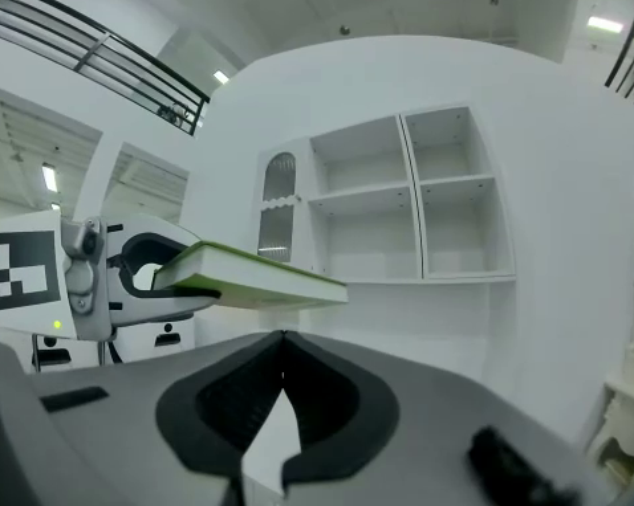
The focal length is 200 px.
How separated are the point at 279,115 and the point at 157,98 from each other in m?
1.899

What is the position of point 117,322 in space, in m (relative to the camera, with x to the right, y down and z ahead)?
(-0.156, 0.062, 0.111)

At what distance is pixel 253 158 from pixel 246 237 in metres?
0.637

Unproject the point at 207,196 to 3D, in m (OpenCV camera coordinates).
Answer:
(-0.980, -0.502, 1.582)

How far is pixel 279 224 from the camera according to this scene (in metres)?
0.841

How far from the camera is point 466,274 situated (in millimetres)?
550

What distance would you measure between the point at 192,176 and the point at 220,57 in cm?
262.7

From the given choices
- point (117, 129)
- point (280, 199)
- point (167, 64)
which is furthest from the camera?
point (167, 64)

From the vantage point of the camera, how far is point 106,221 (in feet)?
0.389

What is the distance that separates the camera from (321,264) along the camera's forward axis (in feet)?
2.971

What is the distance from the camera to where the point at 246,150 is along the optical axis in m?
1.437

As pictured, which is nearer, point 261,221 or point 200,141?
point 261,221

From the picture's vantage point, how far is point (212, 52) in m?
2.118

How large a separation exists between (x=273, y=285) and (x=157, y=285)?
0.421ft

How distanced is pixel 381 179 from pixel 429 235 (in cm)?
34.0

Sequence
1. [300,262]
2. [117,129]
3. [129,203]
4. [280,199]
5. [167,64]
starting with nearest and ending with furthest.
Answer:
1. [300,262]
2. [280,199]
3. [117,129]
4. [167,64]
5. [129,203]

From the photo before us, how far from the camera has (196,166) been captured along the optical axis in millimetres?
1798

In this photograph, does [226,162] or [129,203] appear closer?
[226,162]

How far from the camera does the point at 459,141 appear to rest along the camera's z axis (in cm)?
77.4

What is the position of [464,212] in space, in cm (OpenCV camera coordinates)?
(63.1, -15.4, 76.4)

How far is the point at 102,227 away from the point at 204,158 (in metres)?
2.142

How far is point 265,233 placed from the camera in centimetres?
86.6

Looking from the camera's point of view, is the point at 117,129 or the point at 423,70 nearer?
the point at 423,70
